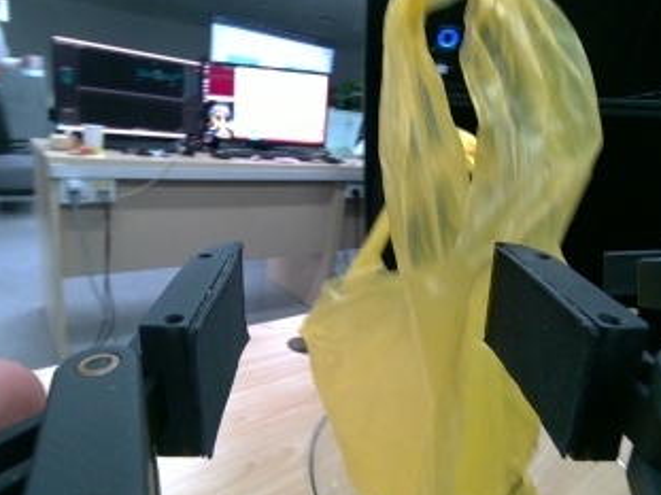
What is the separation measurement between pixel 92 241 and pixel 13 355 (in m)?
0.526

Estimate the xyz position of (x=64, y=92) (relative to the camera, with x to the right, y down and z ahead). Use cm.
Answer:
(-100.5, -58.7, 172.8)

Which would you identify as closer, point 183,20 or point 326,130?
point 326,130

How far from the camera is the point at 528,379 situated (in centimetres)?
8.5

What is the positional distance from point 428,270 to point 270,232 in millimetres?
1831

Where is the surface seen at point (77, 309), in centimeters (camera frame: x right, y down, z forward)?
(-99.8, 24.3, 180.4)

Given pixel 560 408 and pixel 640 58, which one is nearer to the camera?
pixel 560 408

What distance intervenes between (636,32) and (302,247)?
1.391 m

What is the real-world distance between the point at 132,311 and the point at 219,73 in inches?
44.02

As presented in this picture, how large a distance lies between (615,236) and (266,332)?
40.91 inches

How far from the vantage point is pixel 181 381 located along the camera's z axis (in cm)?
7.1

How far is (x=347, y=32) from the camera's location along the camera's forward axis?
5066 mm

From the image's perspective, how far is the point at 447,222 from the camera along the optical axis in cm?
14.5

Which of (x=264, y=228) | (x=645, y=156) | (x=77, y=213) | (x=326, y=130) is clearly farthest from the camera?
(x=326, y=130)

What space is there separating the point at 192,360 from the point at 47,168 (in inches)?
66.47

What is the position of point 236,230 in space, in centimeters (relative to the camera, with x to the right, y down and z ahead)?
(-37.6, -6.9, 185.7)

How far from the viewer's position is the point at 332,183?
2.071 meters

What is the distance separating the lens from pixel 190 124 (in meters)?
2.036

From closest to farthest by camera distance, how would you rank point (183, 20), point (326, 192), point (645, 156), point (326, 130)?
point (645, 156), point (326, 192), point (326, 130), point (183, 20)

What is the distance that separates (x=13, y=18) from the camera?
3.736 meters

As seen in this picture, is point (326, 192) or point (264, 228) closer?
point (264, 228)

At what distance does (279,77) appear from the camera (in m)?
2.158

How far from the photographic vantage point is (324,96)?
2.248 meters
